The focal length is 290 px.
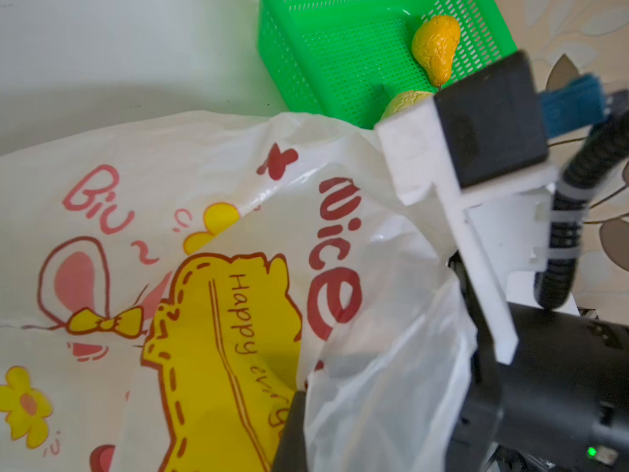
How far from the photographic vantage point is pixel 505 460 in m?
0.361

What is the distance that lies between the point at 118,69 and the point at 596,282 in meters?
0.816

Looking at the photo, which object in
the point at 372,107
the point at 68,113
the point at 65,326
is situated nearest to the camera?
the point at 65,326

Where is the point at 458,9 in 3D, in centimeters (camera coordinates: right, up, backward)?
(21.7, 32.0, -44.3)

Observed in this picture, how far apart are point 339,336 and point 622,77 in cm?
67.5

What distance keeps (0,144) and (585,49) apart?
786 millimetres

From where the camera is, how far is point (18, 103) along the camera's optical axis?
0.732 ft

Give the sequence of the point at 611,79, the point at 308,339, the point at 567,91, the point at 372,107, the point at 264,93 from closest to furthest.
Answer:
the point at 567,91 < the point at 308,339 < the point at 264,93 < the point at 372,107 < the point at 611,79

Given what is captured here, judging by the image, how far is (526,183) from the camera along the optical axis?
0.260ft

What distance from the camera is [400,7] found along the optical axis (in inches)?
17.90

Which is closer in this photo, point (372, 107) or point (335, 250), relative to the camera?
point (335, 250)

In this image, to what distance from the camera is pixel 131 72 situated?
266 millimetres

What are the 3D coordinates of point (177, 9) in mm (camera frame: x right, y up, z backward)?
(-141, 217, -299)

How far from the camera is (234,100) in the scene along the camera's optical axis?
30.6 centimetres

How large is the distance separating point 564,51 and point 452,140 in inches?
26.14

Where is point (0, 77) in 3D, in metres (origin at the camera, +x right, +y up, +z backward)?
(-0.240, 0.113, -0.222)

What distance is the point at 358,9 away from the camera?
15.60 inches

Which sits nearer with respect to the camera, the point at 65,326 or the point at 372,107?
the point at 65,326

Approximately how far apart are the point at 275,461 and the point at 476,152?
88 millimetres

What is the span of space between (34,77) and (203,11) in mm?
170

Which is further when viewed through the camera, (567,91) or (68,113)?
(68,113)

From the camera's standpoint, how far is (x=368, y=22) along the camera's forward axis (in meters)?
0.422

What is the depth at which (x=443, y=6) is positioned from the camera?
0.453 m
